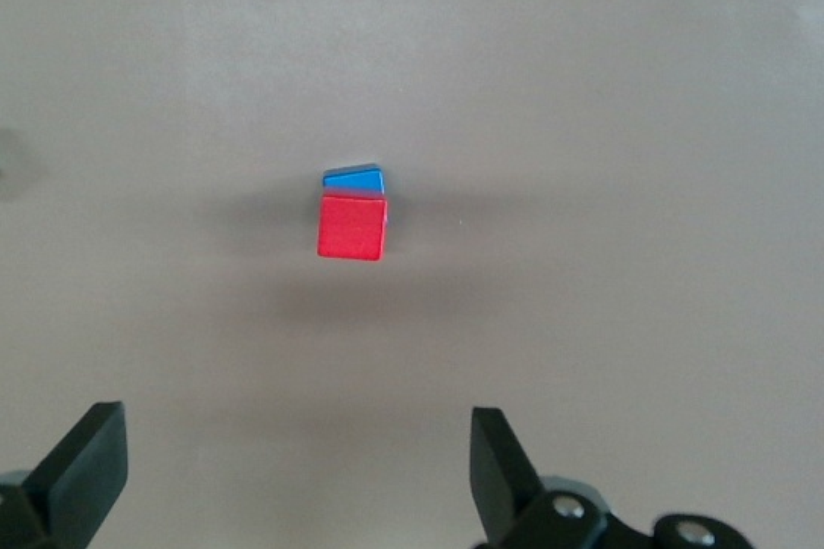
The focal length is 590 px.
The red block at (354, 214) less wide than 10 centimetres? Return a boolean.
true
